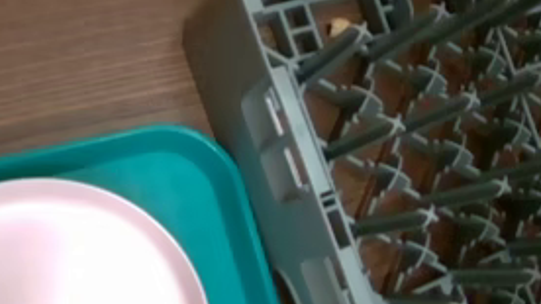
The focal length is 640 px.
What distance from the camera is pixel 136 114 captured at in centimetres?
39.6

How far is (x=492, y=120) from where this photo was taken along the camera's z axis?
1.497ft

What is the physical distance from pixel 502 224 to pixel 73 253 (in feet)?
0.959

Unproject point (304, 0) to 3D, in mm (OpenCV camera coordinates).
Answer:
(22, -96, 421)

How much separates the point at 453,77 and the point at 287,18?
0.129m

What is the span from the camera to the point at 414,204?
429 mm

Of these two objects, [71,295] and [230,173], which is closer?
[71,295]

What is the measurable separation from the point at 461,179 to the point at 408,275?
8.2 centimetres

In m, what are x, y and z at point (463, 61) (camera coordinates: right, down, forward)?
(0.138, -0.064, 0.460)

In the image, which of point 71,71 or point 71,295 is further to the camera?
point 71,71

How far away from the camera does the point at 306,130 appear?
0.315 m

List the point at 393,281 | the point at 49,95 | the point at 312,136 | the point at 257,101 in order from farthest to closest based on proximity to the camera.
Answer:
1. the point at 393,281
2. the point at 49,95
3. the point at 257,101
4. the point at 312,136

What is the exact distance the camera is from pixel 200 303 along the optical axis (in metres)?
0.362

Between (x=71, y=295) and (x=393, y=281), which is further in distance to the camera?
(x=393, y=281)

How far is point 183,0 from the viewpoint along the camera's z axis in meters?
0.420

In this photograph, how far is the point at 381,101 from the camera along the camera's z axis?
1.351ft

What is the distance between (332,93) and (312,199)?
0.396 ft

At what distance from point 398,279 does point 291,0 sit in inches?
7.55

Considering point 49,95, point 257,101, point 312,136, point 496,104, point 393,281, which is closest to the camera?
point 312,136

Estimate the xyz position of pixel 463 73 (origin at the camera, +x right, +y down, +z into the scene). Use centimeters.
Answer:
(13.8, -5.5, 46.2)

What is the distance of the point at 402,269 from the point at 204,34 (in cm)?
19.3

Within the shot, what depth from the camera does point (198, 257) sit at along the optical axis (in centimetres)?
38.4

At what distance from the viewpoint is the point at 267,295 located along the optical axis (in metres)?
0.380
